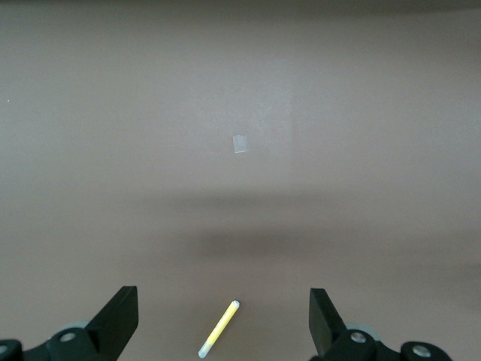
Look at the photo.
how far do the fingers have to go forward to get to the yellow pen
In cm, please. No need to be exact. 37 centimetres
